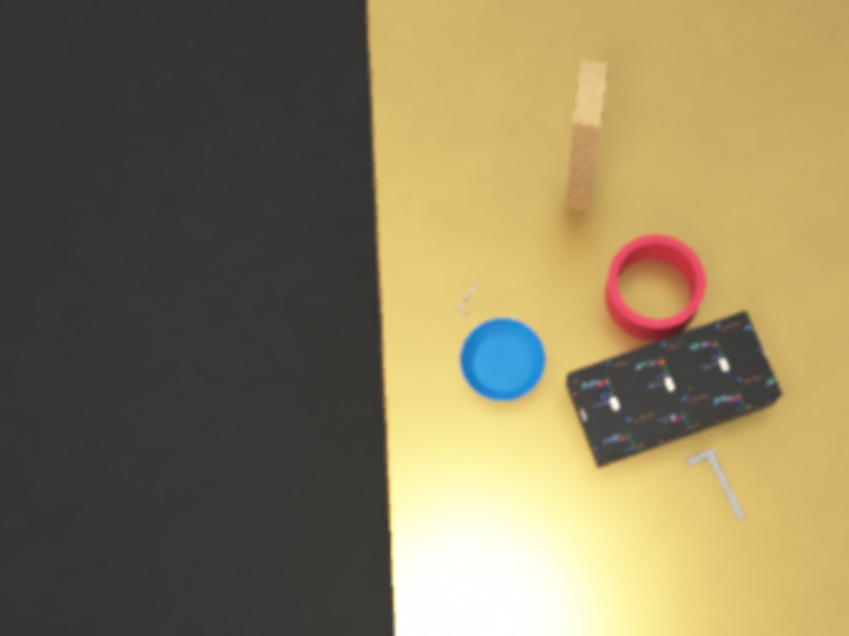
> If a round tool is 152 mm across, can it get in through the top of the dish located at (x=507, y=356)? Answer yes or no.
no
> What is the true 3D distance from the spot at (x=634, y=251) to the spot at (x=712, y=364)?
134 mm
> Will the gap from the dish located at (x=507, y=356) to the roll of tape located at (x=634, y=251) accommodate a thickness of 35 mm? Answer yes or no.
yes
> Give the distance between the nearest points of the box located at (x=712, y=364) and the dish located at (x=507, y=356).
23 mm
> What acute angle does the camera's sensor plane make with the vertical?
73°
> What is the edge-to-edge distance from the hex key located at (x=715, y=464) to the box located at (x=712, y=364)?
18 mm
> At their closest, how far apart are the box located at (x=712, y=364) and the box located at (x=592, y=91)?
160 mm
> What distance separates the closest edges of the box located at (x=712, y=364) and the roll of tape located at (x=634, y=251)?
9 mm
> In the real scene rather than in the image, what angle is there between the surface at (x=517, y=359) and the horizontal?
1°
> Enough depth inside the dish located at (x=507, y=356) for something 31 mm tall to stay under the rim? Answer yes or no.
no
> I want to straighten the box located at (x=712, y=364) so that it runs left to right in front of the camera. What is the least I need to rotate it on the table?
19°
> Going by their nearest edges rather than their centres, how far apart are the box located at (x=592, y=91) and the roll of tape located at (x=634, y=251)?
61 mm
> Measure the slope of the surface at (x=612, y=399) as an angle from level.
0°
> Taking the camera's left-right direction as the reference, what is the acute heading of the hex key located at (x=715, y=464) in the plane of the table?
68°
